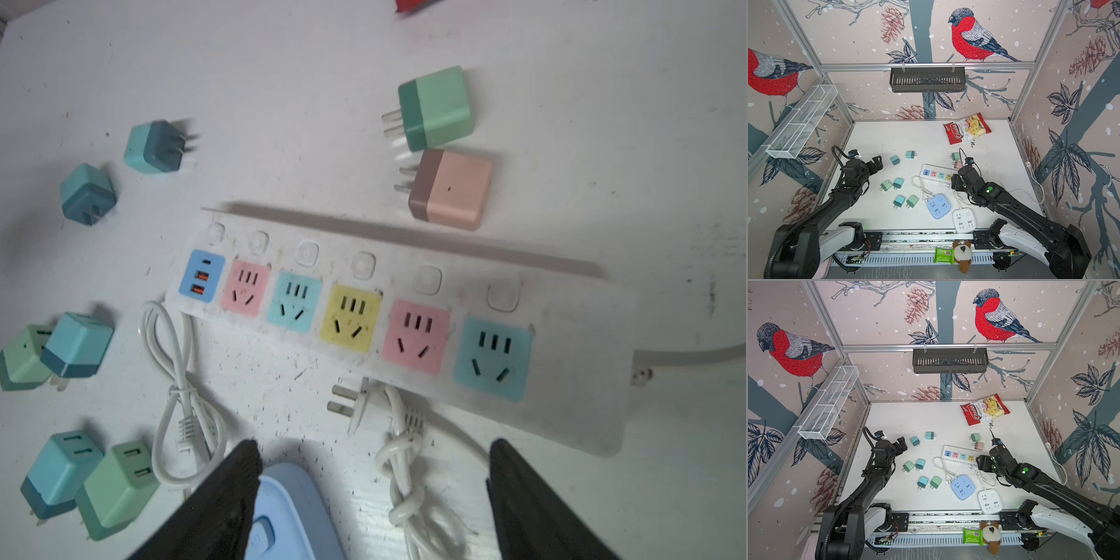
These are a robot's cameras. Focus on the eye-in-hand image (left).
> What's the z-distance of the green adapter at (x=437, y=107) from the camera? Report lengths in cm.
That's 20.5 cm.
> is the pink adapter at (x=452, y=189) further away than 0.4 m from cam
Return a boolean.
False
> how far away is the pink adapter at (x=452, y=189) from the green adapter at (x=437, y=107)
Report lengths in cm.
I get 5.6 cm.
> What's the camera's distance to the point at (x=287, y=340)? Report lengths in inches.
About 8.2 in from the camera.
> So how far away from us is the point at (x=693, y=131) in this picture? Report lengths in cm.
It's roughly 18.3 cm from the lens.
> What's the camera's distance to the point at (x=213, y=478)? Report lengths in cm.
7.6 cm from the camera.
